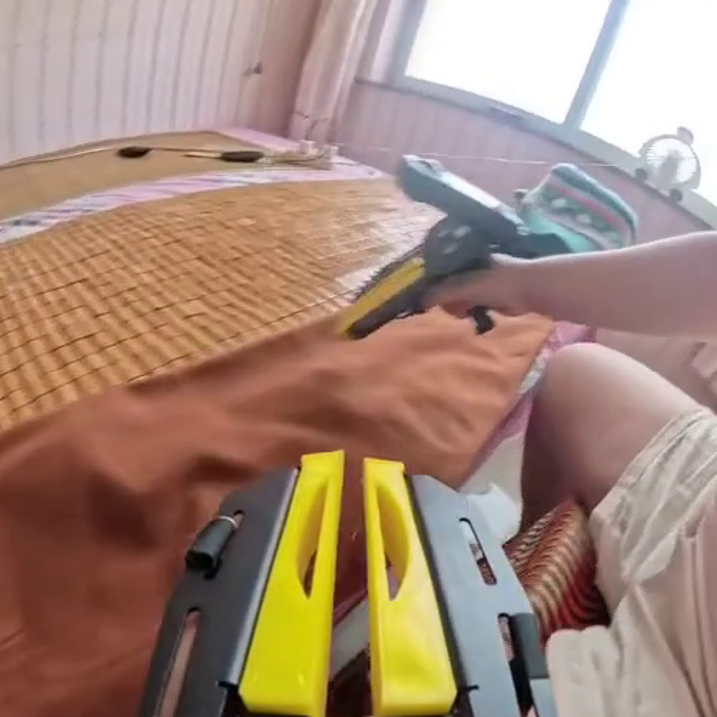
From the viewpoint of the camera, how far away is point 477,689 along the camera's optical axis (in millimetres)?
51

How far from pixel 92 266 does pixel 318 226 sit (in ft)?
1.759

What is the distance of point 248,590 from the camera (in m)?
0.069

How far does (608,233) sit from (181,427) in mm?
1070

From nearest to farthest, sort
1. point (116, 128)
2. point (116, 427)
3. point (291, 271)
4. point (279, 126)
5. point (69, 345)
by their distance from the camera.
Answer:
point (116, 427), point (69, 345), point (291, 271), point (116, 128), point (279, 126)

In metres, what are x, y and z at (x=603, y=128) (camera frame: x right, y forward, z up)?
(1.145, 1.619, 1.180)

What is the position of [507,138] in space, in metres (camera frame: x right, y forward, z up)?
(0.743, 1.891, 1.168)

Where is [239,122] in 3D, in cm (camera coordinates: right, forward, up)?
(-69.3, 221.9, 145.4)

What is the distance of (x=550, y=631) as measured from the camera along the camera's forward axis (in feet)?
0.962

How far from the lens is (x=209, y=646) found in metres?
0.057

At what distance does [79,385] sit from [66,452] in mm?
190

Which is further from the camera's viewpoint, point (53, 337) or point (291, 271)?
point (291, 271)

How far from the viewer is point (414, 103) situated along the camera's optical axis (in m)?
2.098

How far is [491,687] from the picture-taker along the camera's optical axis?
50mm

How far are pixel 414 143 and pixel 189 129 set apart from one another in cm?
123.2

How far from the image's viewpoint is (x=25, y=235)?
75.0 cm

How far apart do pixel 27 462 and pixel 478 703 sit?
34.4 centimetres

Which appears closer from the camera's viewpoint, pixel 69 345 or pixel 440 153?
pixel 69 345

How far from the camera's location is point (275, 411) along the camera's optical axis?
39.8cm

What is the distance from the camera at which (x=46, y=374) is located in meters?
0.424

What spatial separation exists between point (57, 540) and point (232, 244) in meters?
0.698

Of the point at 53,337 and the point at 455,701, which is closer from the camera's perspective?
the point at 455,701

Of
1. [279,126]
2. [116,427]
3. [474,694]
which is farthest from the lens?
[279,126]
